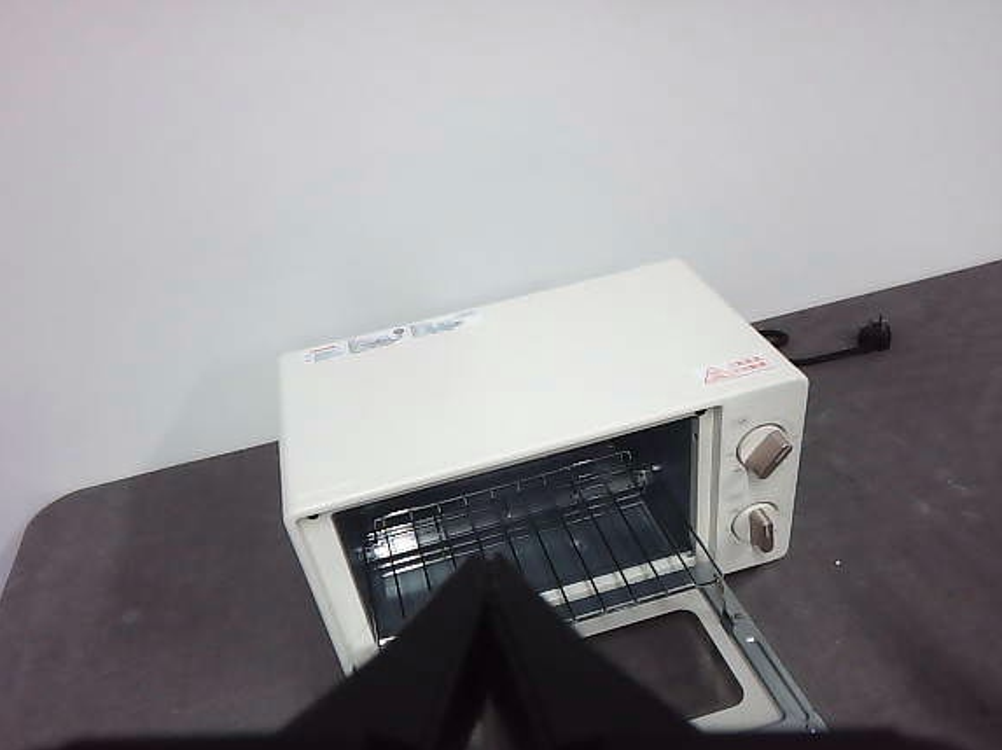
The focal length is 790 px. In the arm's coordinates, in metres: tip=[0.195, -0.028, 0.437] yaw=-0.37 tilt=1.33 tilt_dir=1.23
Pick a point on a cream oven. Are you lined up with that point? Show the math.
Cream oven: pixel (542, 446)
Spot straight below the gripper: below the picture
Offset right in the picture ≈ 0.009 m
Offset up in the picture ≈ 0.333 m
Picture right, in the arm's axes = (cos(yaw), sin(yaw)) = (cos(-0.37), sin(-0.37)) = (0.932, -0.362)
Picture up, in the arm's axes = (-sin(yaw), cos(yaw)) = (0.362, 0.932)
Move = offset right × picture right + offset up × picture up = 0.009 × (0.932, -0.362) + 0.333 × (0.362, 0.932) = (0.129, 0.307) m
Goal = tip + move = (0.195, -0.028) + (0.129, 0.307) = (0.324, 0.279) m
Length of the move = √(0.129² + 0.307²) = 0.333 m
Lined up (within 0.02 m)? 0.333 ≥ 0.02, so no
